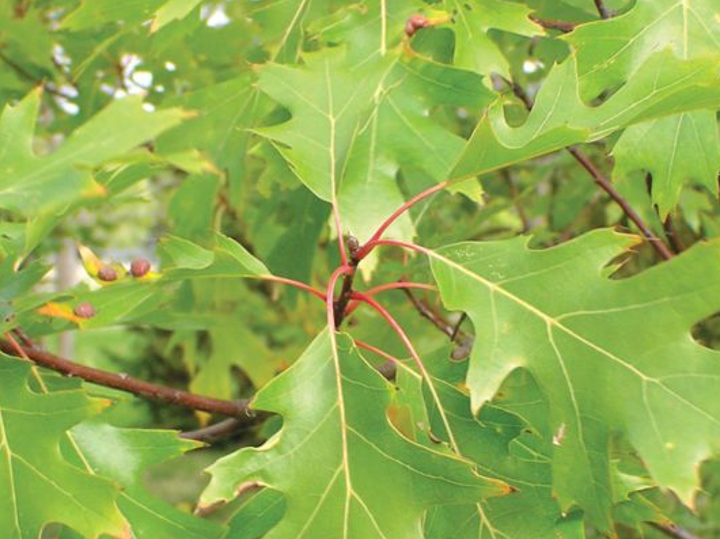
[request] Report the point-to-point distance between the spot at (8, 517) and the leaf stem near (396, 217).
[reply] I'd say 16.6 centimeters.
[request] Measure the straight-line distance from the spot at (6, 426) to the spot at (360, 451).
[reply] Estimated: 12.1 centimeters.
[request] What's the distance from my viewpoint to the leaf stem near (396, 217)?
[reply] Its depth is about 61.2 centimeters.
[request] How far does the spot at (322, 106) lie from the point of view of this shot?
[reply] Close to 62.4 centimeters.
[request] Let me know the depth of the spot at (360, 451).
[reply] Approximately 57.7 centimeters.
